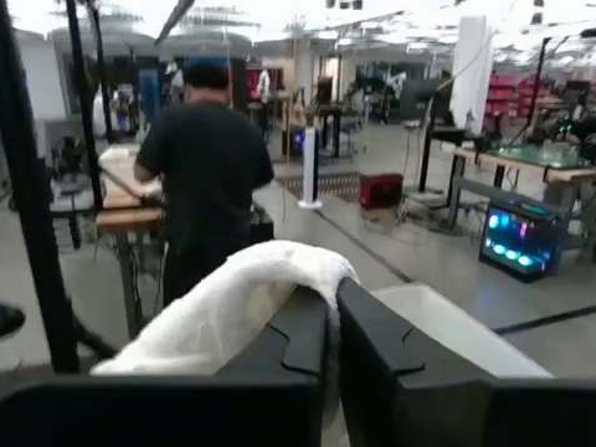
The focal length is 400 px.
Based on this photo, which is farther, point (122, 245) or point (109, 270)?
point (109, 270)

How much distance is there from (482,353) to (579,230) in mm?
3450

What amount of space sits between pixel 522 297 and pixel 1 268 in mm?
4212

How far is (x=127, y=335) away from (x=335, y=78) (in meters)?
4.43

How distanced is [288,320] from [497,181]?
4.35 m

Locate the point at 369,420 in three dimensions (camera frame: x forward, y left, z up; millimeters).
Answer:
(71, -13, -35)

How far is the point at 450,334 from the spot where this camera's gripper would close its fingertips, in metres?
0.81

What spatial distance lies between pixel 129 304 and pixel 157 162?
3.101ft

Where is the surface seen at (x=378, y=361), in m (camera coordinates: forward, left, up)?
(0.064, -0.013, -0.022)

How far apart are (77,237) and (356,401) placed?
7.530ft

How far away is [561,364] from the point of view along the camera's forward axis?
2.36m

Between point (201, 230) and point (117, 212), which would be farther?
point (117, 212)

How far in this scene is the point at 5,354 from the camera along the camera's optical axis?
7.361 feet

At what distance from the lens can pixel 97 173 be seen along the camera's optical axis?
6.466 ft

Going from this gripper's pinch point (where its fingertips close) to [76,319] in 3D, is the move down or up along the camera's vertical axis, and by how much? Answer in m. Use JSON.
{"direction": "down", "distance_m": 0.156}

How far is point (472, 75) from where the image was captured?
438.4 centimetres

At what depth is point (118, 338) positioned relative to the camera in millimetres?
2323

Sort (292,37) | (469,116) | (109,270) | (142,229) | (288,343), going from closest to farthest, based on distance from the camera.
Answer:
(288,343)
(142,229)
(109,270)
(469,116)
(292,37)

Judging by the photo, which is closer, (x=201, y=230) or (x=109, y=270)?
(x=201, y=230)

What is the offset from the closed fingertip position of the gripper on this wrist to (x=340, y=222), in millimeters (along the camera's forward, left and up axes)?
(4255, -451, 26)

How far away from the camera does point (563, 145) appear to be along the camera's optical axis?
3623 millimetres

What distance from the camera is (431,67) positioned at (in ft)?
16.72

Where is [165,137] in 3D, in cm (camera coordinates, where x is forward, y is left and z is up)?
(149.2, 49.7, 32.4)

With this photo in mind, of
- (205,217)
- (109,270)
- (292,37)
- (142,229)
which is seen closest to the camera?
(205,217)

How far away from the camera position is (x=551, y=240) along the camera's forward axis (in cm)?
319.1

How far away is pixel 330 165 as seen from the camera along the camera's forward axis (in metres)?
5.50

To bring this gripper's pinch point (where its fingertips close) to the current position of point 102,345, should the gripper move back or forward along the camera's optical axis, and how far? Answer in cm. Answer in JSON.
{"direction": "forward", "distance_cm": 61.3}
